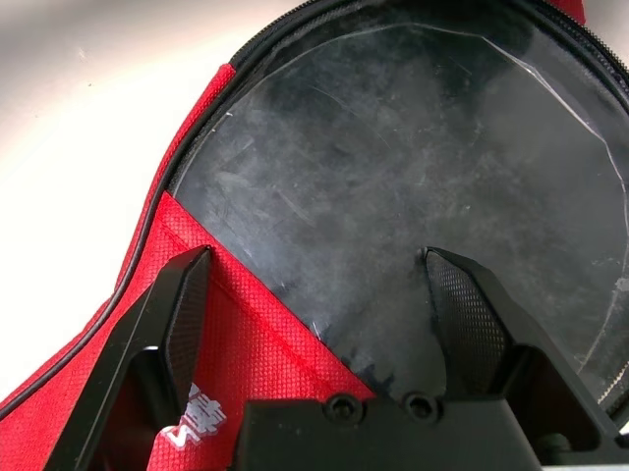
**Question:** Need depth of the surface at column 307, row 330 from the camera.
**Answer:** About 0.128 m

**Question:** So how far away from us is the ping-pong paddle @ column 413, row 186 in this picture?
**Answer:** About 0.136 m

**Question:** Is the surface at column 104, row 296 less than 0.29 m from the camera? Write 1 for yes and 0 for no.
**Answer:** 1

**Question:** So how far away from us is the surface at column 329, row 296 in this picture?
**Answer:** About 0.134 m

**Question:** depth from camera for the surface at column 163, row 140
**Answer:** About 0.145 m

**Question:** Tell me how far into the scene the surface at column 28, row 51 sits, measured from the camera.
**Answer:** About 0.150 m

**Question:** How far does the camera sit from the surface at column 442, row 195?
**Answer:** About 0.136 m

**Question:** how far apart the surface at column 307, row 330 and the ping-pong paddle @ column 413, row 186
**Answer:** About 0.062 m

